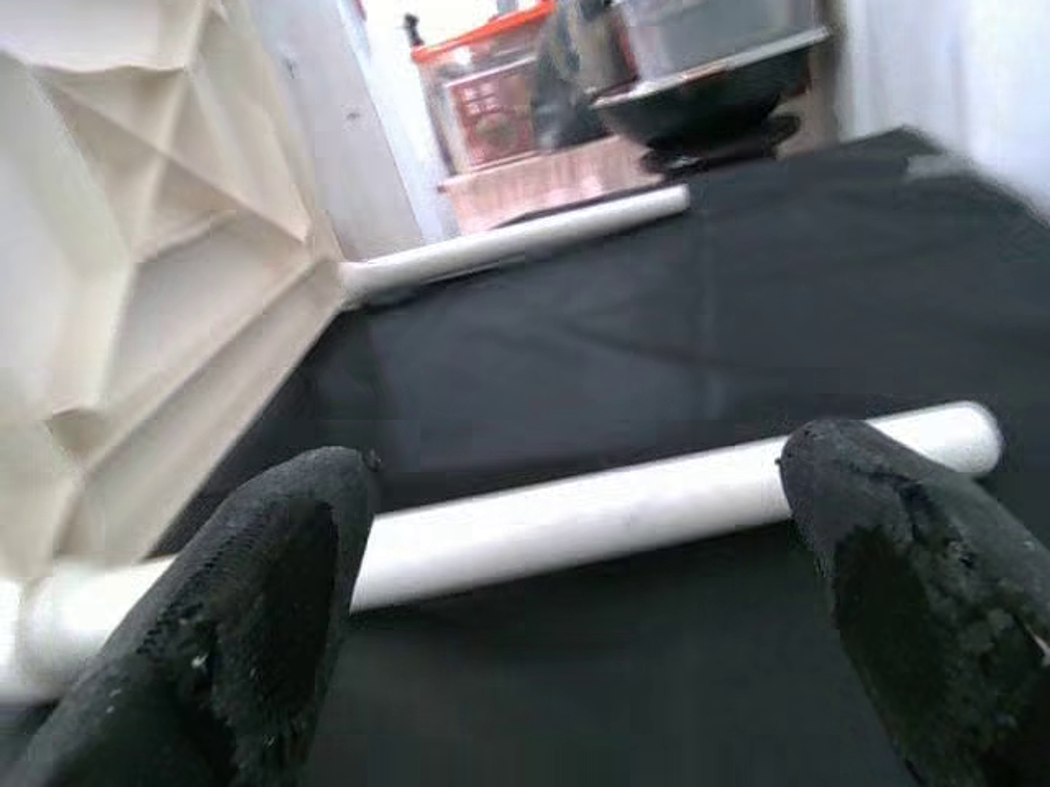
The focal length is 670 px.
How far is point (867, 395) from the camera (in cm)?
30.4
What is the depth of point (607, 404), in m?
0.368
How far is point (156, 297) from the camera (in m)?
0.392
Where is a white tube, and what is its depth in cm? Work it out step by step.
Location: (497, 246)
Opposite edges: (344, 285), (688, 205)
Apparent size = sqrt((688 - 344)**2 + (285 - 205)**2) = 353 px
Physical size ~ 35.8 cm
Distance from the camera = focal length * physical size / apparent size = 670 * 35.8 / 353 = 67.9 cm
